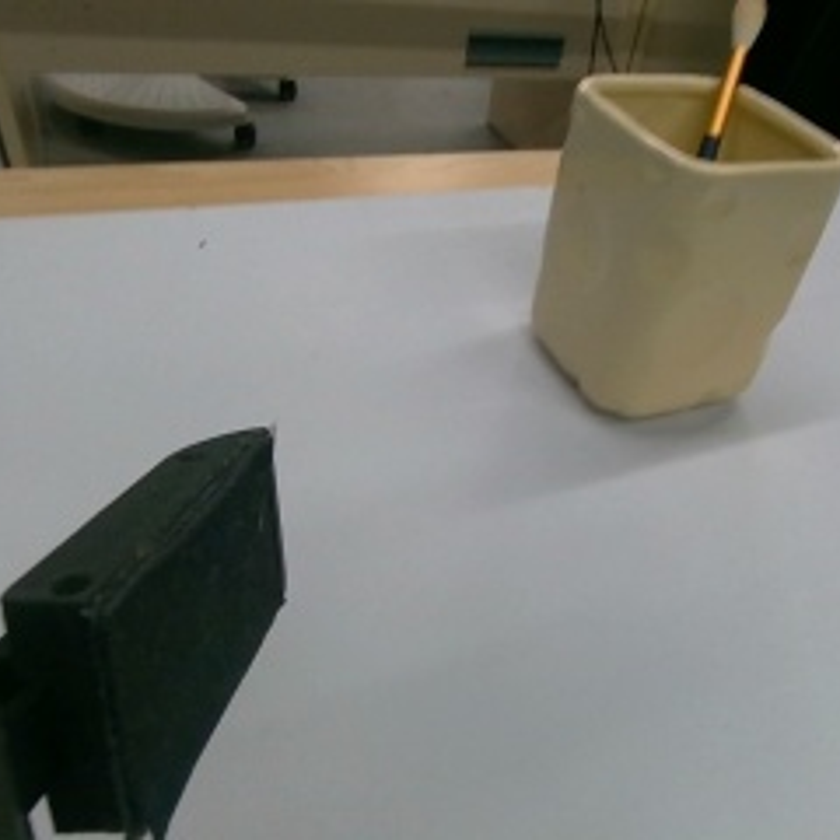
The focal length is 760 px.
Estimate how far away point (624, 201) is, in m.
0.252
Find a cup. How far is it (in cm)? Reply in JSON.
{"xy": [680, 236], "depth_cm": 24.3}
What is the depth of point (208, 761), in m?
0.182
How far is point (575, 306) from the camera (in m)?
0.292
